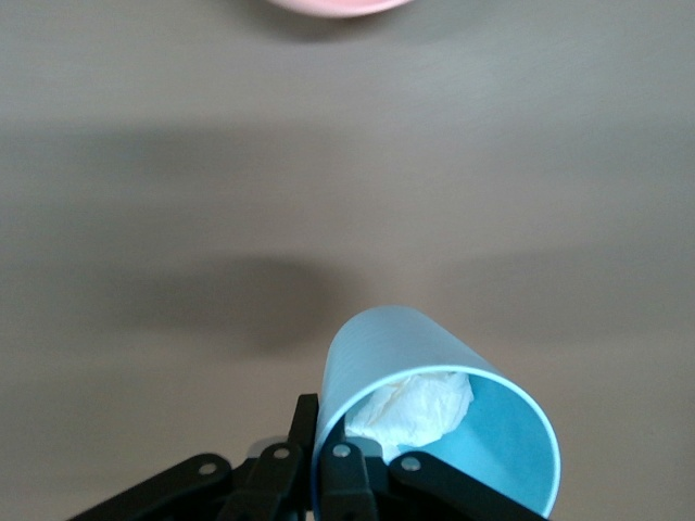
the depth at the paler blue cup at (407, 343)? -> 148 millimetres
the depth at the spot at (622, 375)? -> 319 millimetres
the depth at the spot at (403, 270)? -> 281 millimetres
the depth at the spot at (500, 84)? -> 245 millimetres
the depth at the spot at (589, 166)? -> 263 millimetres
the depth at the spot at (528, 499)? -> 133 millimetres
